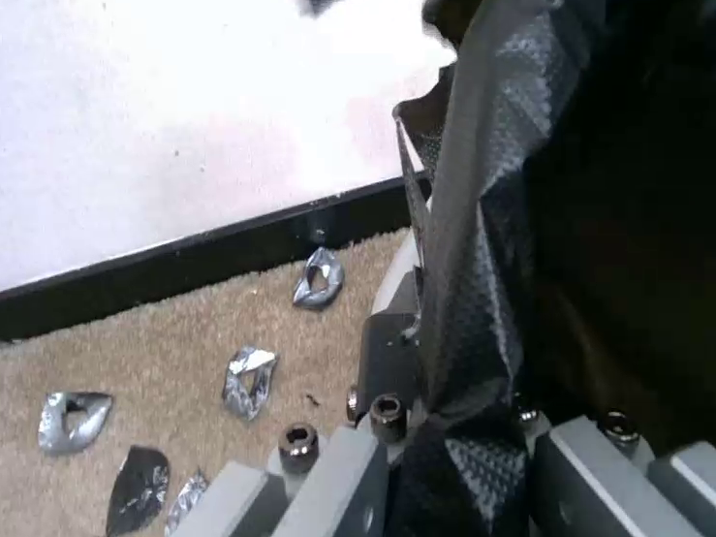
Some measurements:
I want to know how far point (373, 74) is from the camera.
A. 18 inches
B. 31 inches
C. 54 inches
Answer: A
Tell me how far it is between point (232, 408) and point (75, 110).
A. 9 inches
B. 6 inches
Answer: A
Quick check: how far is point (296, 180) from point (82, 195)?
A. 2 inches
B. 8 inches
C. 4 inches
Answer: B
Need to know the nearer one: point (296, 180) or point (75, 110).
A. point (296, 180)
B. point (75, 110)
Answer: B
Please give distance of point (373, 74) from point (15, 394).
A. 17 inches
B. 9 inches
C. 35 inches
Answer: A
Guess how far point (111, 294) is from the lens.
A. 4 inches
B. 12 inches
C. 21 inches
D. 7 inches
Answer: C
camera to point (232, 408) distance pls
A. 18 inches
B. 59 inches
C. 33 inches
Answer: A
